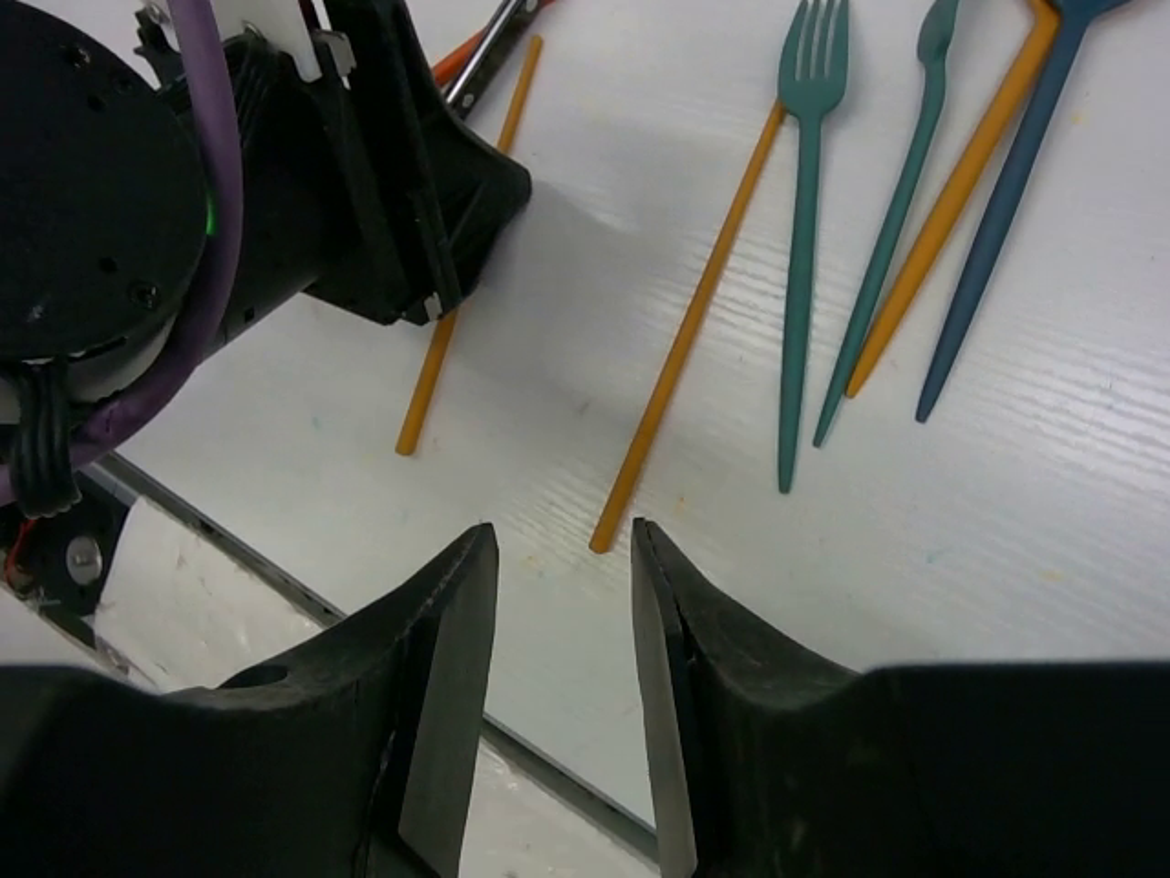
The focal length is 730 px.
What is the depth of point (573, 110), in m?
0.294
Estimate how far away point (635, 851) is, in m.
0.282
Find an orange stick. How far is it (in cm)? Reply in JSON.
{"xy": [691, 321], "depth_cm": 27.2}
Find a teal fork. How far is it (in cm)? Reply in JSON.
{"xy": [814, 63], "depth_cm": 24.5}
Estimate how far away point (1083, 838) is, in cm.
2.9
